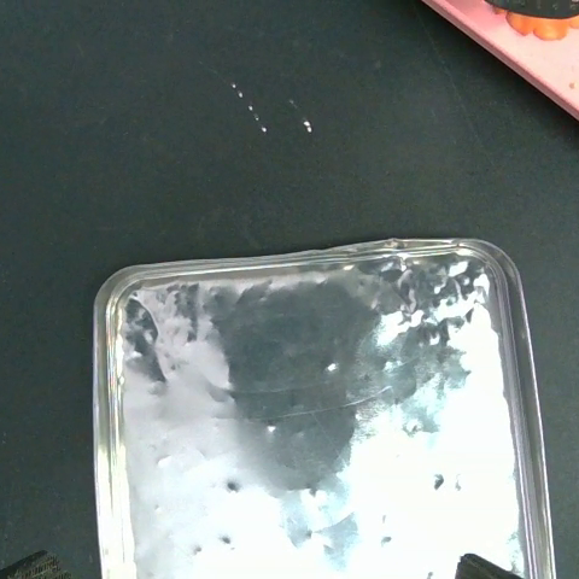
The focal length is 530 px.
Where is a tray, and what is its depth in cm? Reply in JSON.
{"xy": [319, 449], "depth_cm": 22.8}
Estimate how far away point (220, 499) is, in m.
0.23
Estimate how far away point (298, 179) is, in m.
0.24
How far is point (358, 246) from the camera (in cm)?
23.4
